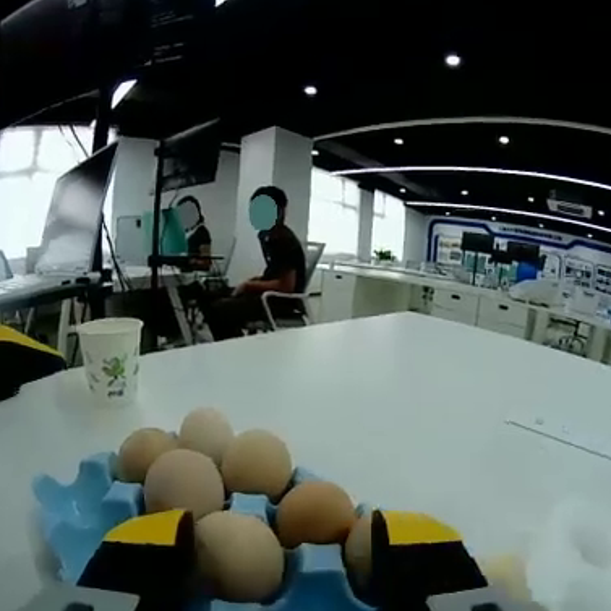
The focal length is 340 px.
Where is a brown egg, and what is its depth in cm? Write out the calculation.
Pixel: (255, 464)
Edges: (224, 457), (291, 468)
Size in pixels = √((291 - 224)² + (468 - 457)²) = 68 px
Physical size ≈ 3.7 cm
Distance = focal length · physical size / size in pixels = 340 · 3.7 / 68 = 18.5 cm
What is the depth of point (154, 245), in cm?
152.1
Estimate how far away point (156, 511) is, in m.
0.142
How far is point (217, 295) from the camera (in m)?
2.103
